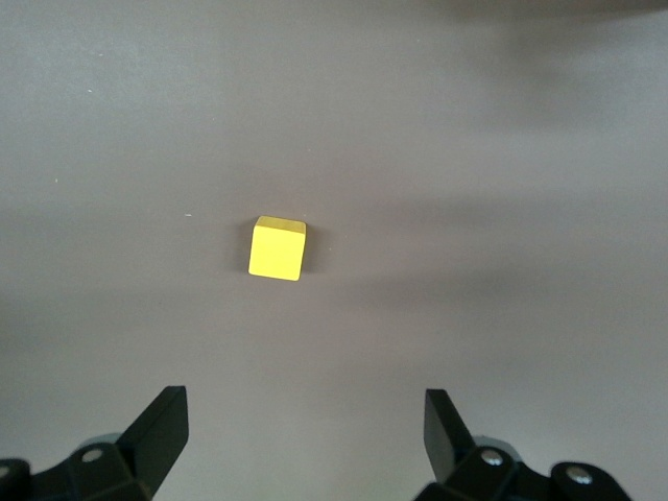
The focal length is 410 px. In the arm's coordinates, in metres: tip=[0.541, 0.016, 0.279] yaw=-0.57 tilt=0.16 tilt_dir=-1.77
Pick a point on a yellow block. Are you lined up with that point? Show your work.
Yellow block: pixel (279, 248)
Where the gripper would land: (308, 238)
Error right in the image ≈ -0.027 m
Error up in the image ≈ 0.002 m
Image right, in the arm's axes = (cos(yaw), sin(yaw)) = (cos(-0.57), sin(-0.57)) = (0.842, -0.540)
Image up, in the arm's axes = (-sin(yaw), cos(yaw)) = (0.540, 0.842)
Move = error right × image right + error up × image up = -0.027 × (0.842, -0.540) + 0.002 × (0.540, 0.842) = (-0.022, 0.016) m
Goal = tip + move = (0.541, 0.016) + (-0.022, 0.016) = (0.519, 0.032) m
Distance to move = √((-0.022)² + 0.016²) = 0.027 m
Lined up (within 0.02 m)? 0.027 ≥ 0.02, so no
